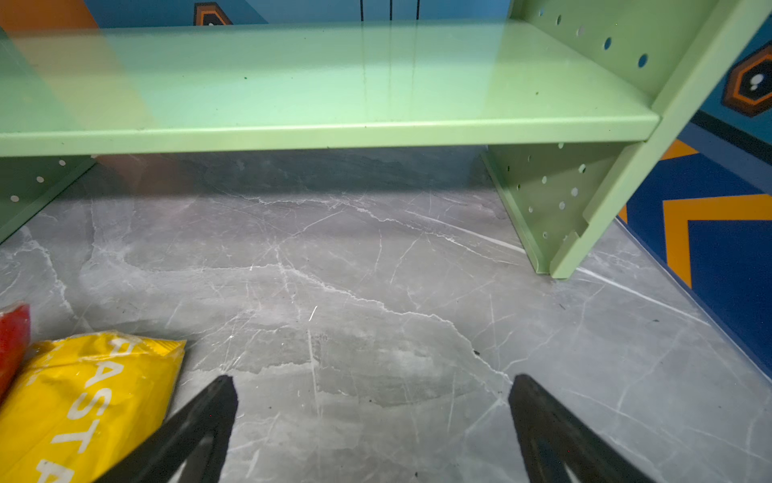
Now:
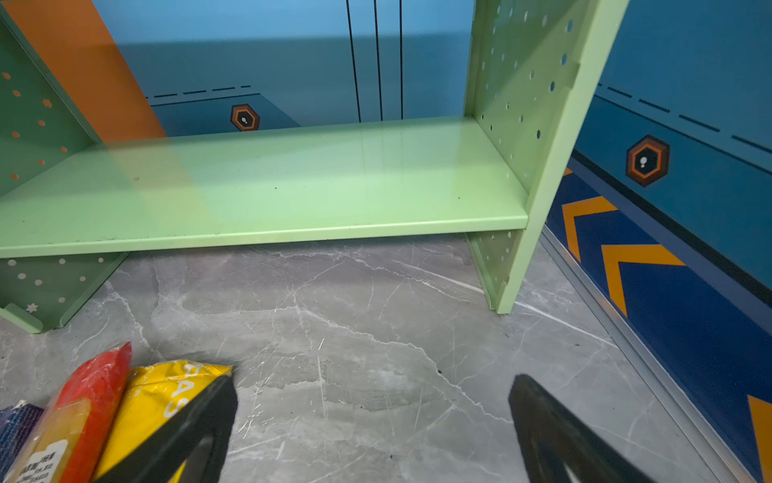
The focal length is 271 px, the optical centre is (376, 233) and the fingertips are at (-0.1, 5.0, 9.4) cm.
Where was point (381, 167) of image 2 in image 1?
[390, 59]
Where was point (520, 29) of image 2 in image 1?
out of view
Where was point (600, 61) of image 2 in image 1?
out of view
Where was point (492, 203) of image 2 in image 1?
[593, 99]
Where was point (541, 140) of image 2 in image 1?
out of view
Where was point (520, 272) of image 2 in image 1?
[611, 212]
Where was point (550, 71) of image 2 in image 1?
out of view
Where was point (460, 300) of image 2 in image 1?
[496, 261]
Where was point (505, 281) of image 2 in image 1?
[577, 230]
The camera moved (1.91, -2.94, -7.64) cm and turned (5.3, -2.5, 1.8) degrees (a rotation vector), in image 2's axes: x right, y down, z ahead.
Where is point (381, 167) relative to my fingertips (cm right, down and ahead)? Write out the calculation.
In image 1: (390, 59)
Lens distortion: small
Corrected for the turn = (390, 59) rotated by (-5.3, 2.5, -1.8) degrees = (396, 92)
Shift in y = 92 - 167 = -75 px
Pixels from centre = 92 - 233 = -141 px
Depth = (focal length * move down - pixels from centre * move ahead) / shift = (271 * (-2.94) - (-141) * (-7.64)) / (-75) = (-796.74 - 1077.24) / (-75) = -1873.98 / (-75) = 25.0 cm
Right of the camera ~ 0.5 cm
Down from the camera ~ -5.7 cm
From the fingertips = (right, down, depth) - fingertips = (0.5, -5.7, 25.0) - (-0.1, 5.0, 9.4) = (0.6, -10.7, 15.6) cm
Between the fingers? no
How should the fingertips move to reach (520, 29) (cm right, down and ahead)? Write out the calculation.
In image 1: out of view, so can't triangulate
Depth by eye ~ 21.2 cm
Right of the camera ~ 11.3 cm
Down from the camera ~ -14.9 cm
From the fingertips = (right, down, depth) - fingertips = (11.3, -14.9, 21.2) - (-0.1, 5.0, 9.4) = (11.4, -19.9, 11.8) cm
Between the fingers? no
